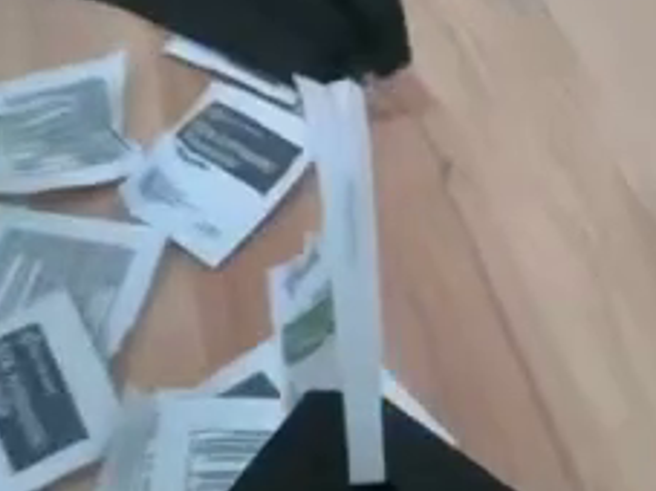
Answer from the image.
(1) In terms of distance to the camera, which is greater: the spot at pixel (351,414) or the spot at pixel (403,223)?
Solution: spot at pixel (403,223)
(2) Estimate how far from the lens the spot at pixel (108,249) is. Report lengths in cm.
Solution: 25.8
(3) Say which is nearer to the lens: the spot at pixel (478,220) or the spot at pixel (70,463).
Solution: spot at pixel (70,463)
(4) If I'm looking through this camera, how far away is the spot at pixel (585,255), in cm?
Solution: 24.5
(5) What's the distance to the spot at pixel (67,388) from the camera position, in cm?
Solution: 23.1
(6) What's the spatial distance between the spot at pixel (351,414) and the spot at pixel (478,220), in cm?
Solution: 16.2
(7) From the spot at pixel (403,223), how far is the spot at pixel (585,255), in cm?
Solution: 4.7
